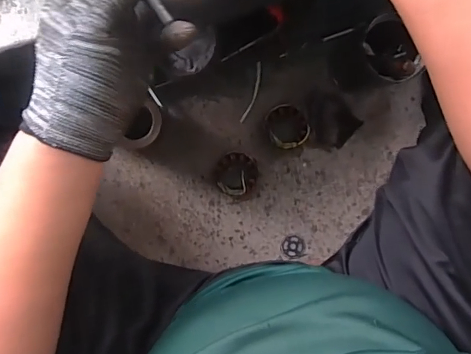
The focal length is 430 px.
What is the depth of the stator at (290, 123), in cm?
83.3
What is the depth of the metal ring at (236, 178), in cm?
83.3
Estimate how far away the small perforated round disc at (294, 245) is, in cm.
86.7
